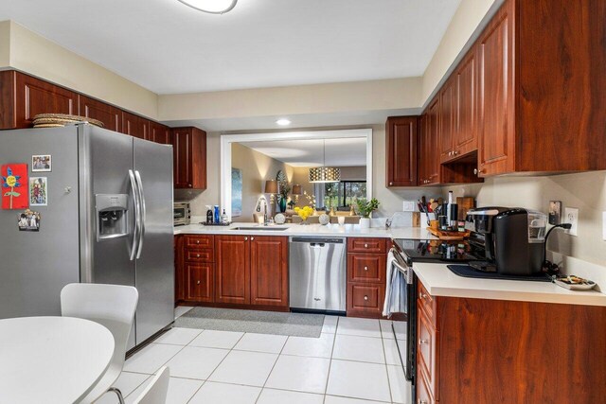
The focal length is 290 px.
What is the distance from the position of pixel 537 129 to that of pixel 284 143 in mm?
3235

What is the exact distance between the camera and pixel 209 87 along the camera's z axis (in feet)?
10.6

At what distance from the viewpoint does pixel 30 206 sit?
1.99 meters

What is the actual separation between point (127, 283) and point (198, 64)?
199 centimetres

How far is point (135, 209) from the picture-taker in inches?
90.0

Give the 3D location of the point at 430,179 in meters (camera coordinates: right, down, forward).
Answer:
(1.26, -0.22, 2.87)

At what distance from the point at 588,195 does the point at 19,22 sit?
358 centimetres

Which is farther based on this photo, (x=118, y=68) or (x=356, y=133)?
(x=356, y=133)

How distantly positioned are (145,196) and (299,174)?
232 centimetres

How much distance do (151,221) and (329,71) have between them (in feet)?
7.07

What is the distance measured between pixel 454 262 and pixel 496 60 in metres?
1.12

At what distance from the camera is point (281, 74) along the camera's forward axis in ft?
9.49

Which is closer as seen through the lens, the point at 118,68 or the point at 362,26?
the point at 362,26

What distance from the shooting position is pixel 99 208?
79.4 inches

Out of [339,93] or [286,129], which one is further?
[286,129]

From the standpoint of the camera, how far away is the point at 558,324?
3.91ft

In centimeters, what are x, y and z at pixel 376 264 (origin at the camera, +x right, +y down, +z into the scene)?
(76, 65, 300)

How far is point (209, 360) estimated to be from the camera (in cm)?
228

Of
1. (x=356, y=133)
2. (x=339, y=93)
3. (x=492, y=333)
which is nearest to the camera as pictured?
(x=492, y=333)

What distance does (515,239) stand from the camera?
144 centimetres

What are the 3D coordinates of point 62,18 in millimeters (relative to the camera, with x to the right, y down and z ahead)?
(-1661, -1271, 2008)

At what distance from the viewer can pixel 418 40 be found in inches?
89.7

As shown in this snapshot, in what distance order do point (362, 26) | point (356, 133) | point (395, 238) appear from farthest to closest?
point (356, 133) → point (395, 238) → point (362, 26)
